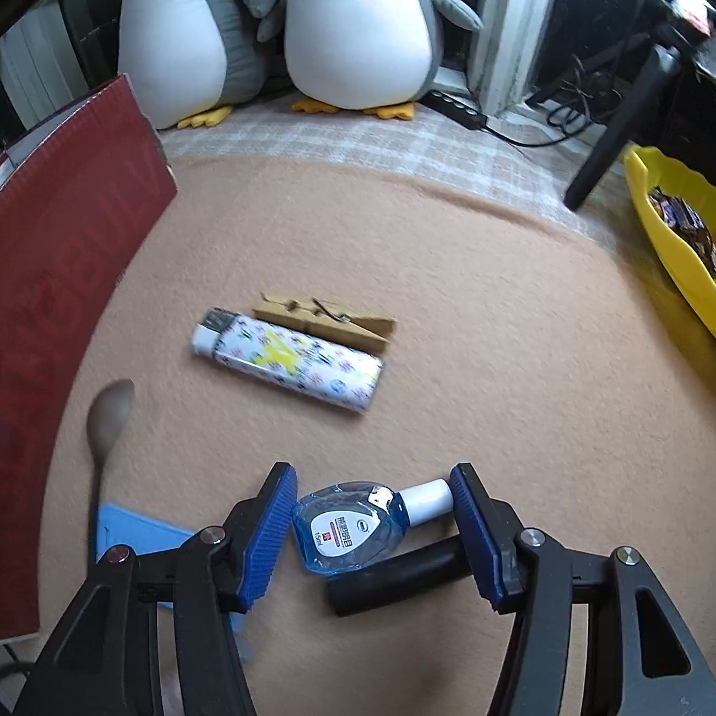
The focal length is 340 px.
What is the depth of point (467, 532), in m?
0.093
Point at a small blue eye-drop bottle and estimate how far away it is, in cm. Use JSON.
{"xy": [350, 525], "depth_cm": 10.4}
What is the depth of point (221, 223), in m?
0.170
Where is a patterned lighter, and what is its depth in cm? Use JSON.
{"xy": [288, 358], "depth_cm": 13.0}
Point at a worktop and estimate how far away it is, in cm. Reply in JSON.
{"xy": [479, 286], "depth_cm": 15.6}
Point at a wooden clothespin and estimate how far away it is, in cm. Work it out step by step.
Position in the image: (324, 321)
Endpoints: (257, 303), (390, 338)
Size in pixels = √((390 − 257)² + (338 − 303)²) = 138 px
Physical size ≈ 5.9 cm
Distance from the camera = focal length × physical size / size in pixels = 340 × 5.9 / 138 = 14.5 cm
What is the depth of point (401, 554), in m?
0.109
